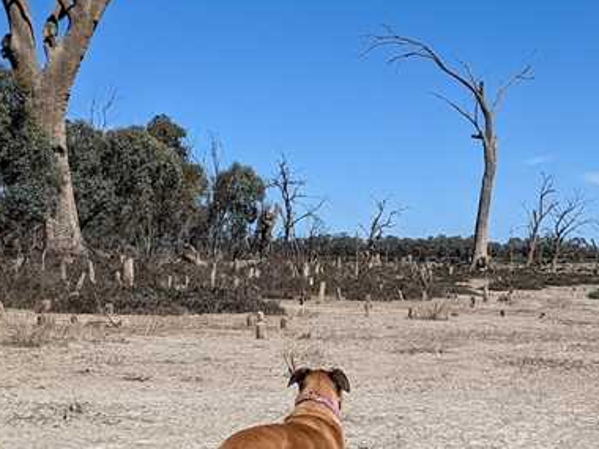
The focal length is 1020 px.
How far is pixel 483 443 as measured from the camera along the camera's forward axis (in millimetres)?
8667

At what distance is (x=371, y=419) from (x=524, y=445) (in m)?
1.63

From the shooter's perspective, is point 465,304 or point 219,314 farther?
point 465,304

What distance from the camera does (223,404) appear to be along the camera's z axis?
1052 centimetres

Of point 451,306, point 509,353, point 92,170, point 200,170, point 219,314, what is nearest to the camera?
point 509,353

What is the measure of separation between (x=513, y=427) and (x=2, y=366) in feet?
20.8

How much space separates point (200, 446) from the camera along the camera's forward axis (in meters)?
8.30

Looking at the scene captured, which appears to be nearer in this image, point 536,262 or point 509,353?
point 509,353

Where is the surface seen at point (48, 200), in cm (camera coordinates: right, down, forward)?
(-798, -77, 3418)

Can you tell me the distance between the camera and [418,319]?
2211 cm

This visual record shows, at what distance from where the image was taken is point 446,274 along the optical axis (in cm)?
4500

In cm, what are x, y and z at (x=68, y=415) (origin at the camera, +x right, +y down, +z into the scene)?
(-203, 170, 948)

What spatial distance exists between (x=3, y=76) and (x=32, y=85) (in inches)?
37.1

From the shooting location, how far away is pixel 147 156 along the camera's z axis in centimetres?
5313

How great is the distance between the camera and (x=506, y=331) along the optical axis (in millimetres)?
19730

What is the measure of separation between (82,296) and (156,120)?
145ft

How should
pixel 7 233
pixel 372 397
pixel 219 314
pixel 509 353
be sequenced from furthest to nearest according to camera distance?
pixel 7 233 → pixel 219 314 → pixel 509 353 → pixel 372 397

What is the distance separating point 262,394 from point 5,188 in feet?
81.3

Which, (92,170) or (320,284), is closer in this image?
(320,284)

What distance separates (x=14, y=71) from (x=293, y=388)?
83.7ft

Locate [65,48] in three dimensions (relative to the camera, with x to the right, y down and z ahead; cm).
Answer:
(-792, -605, 3628)

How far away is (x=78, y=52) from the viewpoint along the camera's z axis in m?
36.4

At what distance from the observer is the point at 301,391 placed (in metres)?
5.19
